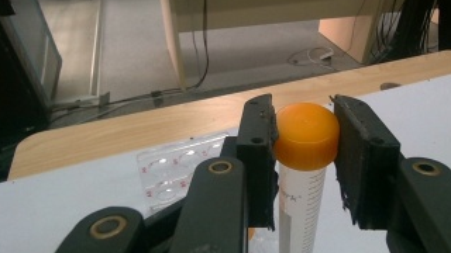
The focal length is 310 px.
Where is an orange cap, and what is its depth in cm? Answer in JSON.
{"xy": [306, 145], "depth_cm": 8.8}
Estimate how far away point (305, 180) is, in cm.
9.5
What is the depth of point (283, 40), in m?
2.224
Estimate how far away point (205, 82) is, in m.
1.717
